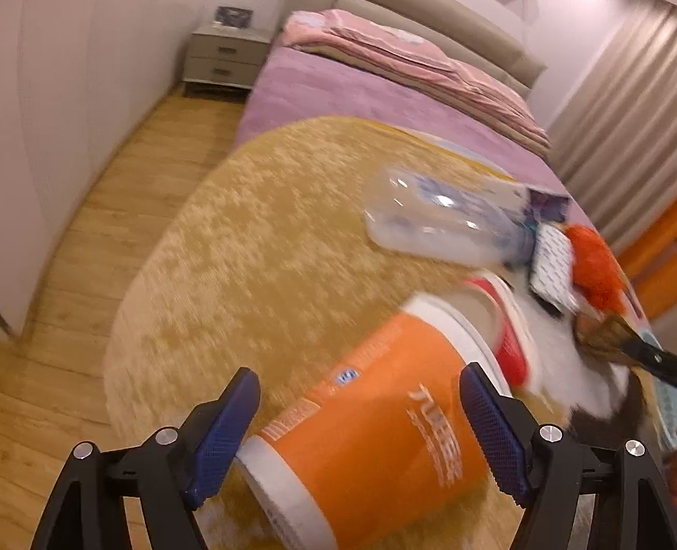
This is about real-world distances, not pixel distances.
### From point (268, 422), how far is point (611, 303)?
0.374 m

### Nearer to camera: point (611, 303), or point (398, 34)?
point (611, 303)

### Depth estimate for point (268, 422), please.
0.133 m

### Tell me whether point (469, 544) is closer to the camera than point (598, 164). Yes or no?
yes

